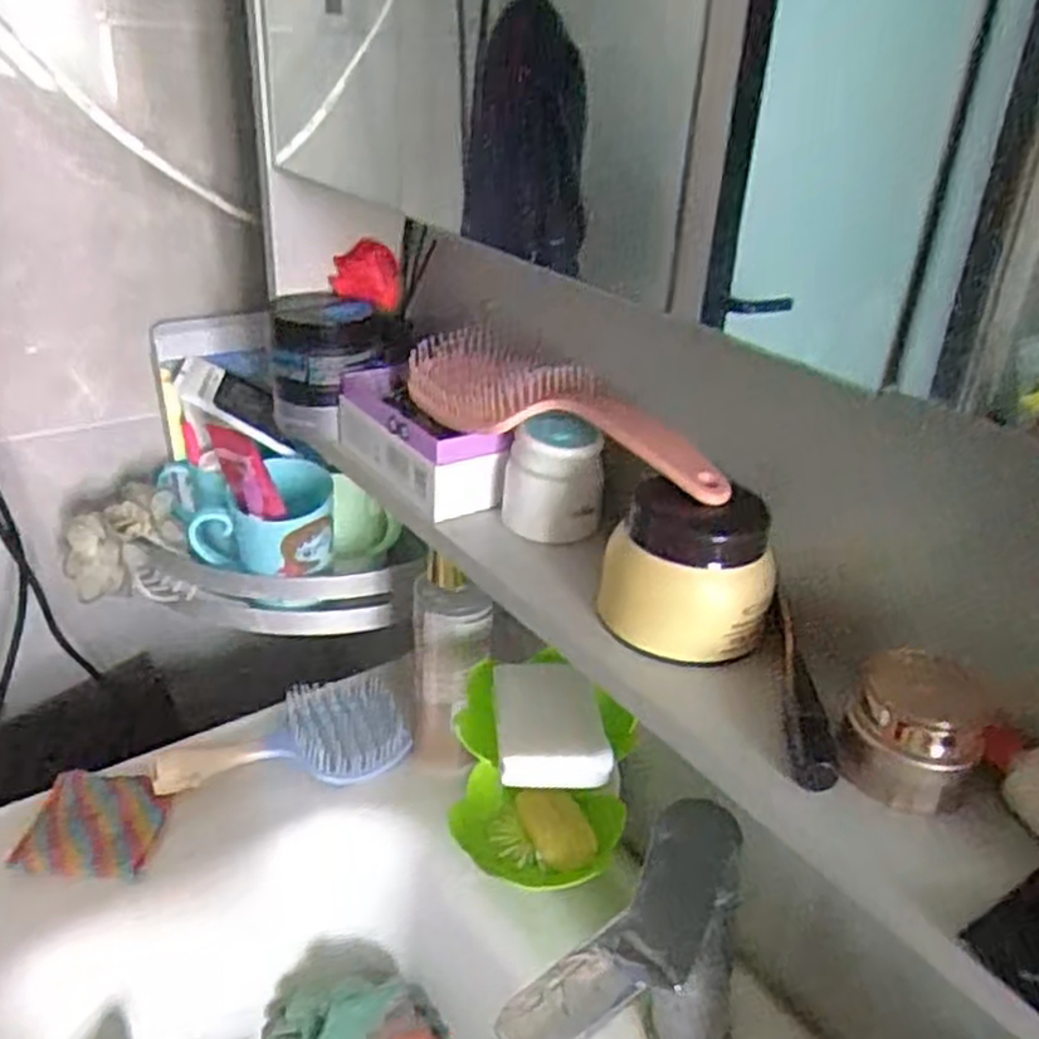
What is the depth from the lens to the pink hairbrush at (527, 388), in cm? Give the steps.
Edges: (407, 375), (730, 483)
Real size parallel to the image plane ≈ 18.9 cm
Size in the image = √((730 - 407)² + (483 - 375)²) = 341 px
Focal length ≈ 910 px
Depth = focal length × real size / size in the image = 910 × 18.9 / 341 = 50.4 cm
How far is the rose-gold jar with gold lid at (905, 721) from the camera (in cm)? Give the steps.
Edges: (948, 661), (883, 803)
Real size parallel to the image plane ≈ 6.1 cm
Size in the image = √((948 - 883)² + (803 - 661)²) = 156 px
Depth = focal length × real size / size in the image = 910 × 6.1 / 156 = 35.6 cm
